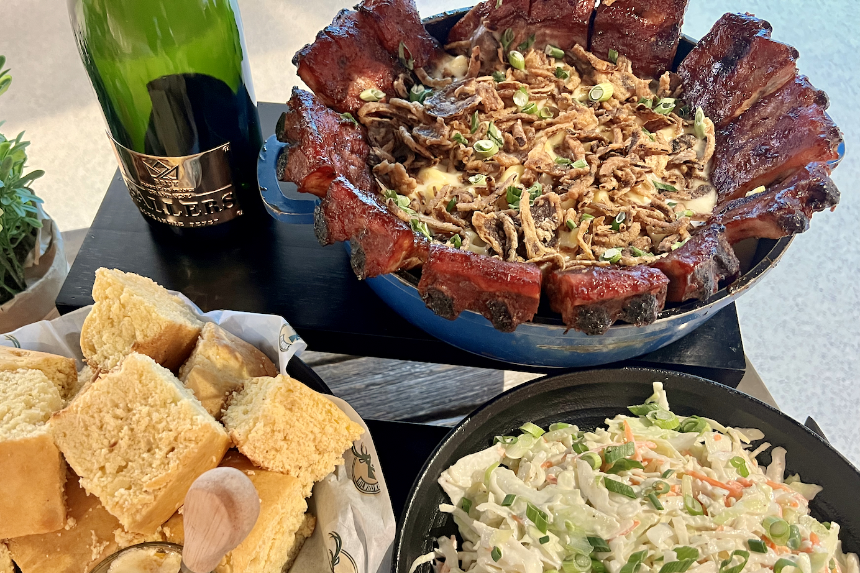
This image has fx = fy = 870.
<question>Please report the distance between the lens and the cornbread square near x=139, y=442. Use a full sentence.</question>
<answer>The camera sees the cornbread square near x=139, y=442 at a depth of 341 millimetres.</answer>
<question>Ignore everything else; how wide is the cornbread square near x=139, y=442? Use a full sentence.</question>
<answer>Edge to edge, the cornbread square near x=139, y=442 spans 59 millimetres.</answer>
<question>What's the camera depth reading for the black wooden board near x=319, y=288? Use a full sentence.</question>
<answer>The black wooden board near x=319, y=288 lies at roughly 447 millimetres from the camera.</answer>
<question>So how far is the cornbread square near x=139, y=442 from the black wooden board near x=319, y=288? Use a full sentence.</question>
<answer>The distance of the cornbread square near x=139, y=442 from the black wooden board near x=319, y=288 is about 143 millimetres.</answer>
